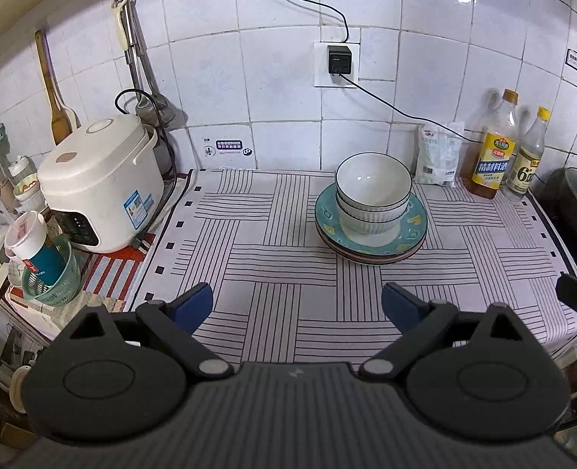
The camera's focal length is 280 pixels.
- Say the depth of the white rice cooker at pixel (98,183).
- 33.6 centimeters.
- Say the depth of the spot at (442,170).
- 52.3 centimeters.
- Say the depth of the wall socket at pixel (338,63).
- 42.2 centimeters.
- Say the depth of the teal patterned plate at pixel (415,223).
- 45.1 centimeters.
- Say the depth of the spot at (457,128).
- 49.5 centimeters.
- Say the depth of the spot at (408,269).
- 42.2 centimeters.
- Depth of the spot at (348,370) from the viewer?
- 6.0 centimeters.
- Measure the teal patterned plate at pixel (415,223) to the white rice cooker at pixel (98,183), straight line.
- 50.7 centimeters.
